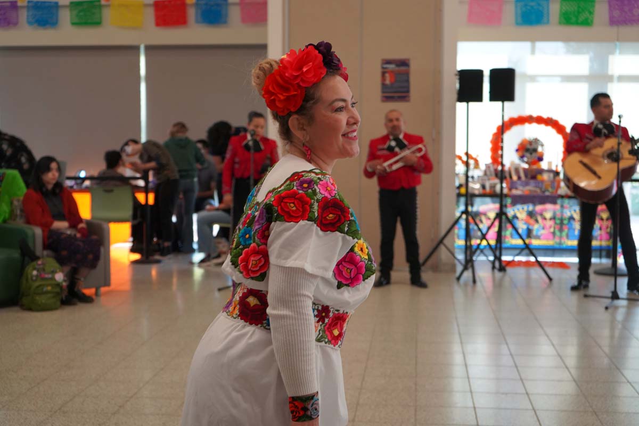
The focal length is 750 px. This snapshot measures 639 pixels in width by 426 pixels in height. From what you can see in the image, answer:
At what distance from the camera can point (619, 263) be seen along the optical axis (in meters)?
8.28

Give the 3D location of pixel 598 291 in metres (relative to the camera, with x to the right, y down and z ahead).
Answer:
(2.42, 0.68, 6.53)

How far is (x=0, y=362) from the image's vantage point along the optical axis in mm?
4238

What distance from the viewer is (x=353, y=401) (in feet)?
11.7

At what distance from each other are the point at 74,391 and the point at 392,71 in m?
4.82

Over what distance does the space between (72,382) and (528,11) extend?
743 centimetres

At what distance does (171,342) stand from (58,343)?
692 millimetres

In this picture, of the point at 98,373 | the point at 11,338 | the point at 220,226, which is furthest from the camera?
the point at 220,226

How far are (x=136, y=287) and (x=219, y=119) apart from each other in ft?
16.0

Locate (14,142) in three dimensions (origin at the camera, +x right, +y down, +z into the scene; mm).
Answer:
(-3152, -730, 7805)

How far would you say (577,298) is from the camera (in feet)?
20.2

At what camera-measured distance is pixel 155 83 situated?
36.7 ft

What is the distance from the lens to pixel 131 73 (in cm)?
1123

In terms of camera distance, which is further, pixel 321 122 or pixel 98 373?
pixel 98 373

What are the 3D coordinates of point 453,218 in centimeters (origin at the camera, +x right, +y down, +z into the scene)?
(135, 6, 761)

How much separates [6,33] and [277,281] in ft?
36.5

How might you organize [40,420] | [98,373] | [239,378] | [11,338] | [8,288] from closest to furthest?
[239,378], [40,420], [98,373], [11,338], [8,288]

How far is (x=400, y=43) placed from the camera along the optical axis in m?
7.49

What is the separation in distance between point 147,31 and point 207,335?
10.0 metres

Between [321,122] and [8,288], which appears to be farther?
[8,288]

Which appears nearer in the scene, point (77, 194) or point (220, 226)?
point (220, 226)

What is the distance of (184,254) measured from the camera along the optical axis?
8.93m

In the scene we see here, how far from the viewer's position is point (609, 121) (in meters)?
6.41
